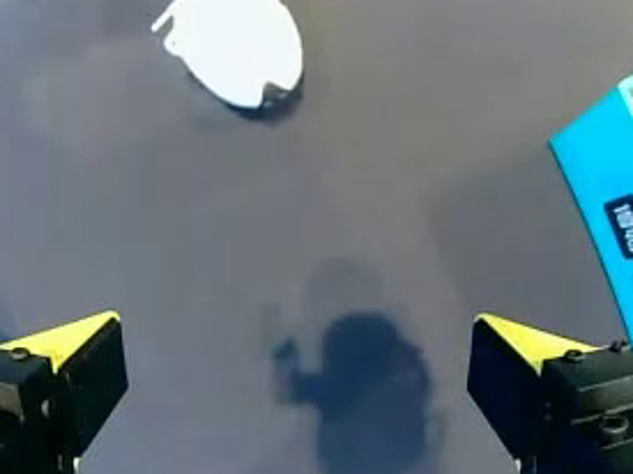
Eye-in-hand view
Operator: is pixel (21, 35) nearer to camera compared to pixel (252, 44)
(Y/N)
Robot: N.
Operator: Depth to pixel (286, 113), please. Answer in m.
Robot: That's 0.445 meters.
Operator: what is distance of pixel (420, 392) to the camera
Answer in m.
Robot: Roughly 0.416 meters.
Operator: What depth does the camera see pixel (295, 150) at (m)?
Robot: Its depth is about 0.441 meters.
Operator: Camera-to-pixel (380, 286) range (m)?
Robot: That's 0.426 meters.
